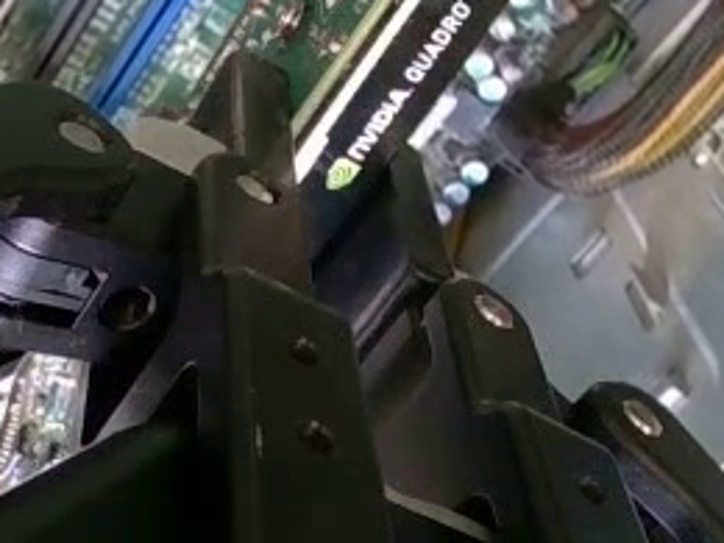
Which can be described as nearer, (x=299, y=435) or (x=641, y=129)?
(x=299, y=435)

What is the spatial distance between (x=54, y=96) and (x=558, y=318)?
0.211 meters

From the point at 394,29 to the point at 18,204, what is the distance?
0.052 metres

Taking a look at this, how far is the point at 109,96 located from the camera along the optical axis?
321 millimetres

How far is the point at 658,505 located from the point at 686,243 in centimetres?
16.9

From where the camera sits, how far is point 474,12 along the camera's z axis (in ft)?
0.420

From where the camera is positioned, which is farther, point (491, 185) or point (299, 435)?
point (491, 185)

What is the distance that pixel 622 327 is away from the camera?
0.913 feet

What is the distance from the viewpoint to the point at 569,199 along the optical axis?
32.3 centimetres

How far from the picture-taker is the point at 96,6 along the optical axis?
30.9 cm

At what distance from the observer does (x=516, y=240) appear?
33.5 cm

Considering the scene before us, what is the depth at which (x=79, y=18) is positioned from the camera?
0.310m

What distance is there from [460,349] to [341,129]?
3.3cm

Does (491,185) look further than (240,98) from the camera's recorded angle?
Yes

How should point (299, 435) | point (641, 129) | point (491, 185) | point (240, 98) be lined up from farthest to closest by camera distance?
point (491, 185) → point (641, 129) → point (240, 98) → point (299, 435)

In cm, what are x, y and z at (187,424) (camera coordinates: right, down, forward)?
(-1.4, 1.2, 9.0)

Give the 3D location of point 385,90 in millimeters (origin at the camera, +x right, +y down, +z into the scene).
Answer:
(3, -22, 131)

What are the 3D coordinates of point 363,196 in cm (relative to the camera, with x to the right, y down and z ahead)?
(0.0, -1.0, 13.9)

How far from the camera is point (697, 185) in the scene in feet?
0.915

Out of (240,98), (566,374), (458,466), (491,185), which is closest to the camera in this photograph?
(458,466)

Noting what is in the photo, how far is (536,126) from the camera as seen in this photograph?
0.278 metres

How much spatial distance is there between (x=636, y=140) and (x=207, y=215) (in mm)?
173
